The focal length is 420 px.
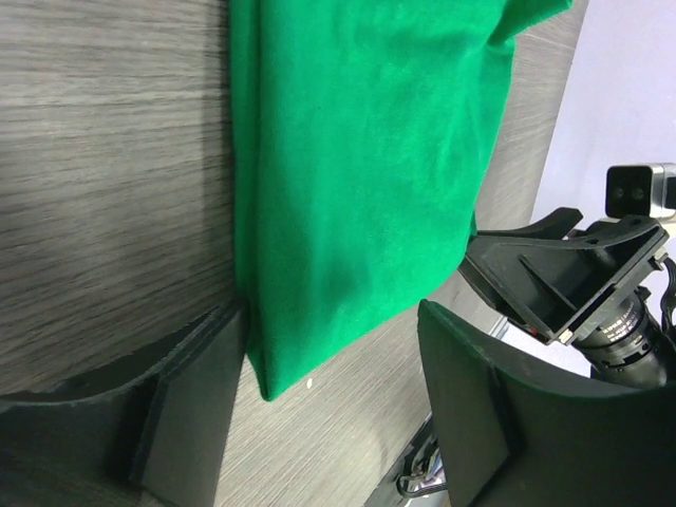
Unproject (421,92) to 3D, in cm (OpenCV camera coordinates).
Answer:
(3.4, -6.7, 16.9)

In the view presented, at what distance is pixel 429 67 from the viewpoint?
0.552ft

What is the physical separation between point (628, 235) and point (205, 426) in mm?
268

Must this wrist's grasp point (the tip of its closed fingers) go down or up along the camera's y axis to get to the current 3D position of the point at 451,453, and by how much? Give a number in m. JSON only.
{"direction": "down", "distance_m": 0.032}

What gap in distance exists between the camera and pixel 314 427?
9.22 inches

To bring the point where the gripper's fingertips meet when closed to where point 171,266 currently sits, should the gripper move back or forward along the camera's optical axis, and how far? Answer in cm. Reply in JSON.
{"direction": "back", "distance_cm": 2.5}

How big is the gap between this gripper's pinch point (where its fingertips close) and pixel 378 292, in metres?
0.03

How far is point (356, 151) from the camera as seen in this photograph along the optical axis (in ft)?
0.49

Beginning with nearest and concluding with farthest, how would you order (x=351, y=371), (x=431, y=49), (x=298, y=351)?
(x=298, y=351) → (x=431, y=49) → (x=351, y=371)

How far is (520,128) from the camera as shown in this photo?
415mm

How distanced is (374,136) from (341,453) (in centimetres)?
21.8

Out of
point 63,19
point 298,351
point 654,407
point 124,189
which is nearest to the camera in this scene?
point 654,407

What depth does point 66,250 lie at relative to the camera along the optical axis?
3.87 inches

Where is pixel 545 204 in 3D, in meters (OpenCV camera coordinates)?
(0.310, -0.077, 0.619)

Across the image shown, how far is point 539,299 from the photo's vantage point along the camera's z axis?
0.867 ft

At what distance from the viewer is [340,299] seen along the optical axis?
5.90 inches

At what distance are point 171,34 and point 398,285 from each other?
0.407 ft

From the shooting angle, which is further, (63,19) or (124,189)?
(124,189)

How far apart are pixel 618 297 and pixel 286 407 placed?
22.0cm

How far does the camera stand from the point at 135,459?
6.7 centimetres

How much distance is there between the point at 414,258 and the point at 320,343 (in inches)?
2.55

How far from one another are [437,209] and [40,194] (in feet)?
0.51

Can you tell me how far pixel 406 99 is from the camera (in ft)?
0.54

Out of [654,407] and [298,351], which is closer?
[654,407]

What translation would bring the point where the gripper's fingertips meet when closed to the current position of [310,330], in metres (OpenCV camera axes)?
(-0.006, 0.007, -0.010)

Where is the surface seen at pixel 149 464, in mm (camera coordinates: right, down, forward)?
(-33, 37, 72)

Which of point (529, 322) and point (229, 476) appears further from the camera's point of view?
point (529, 322)
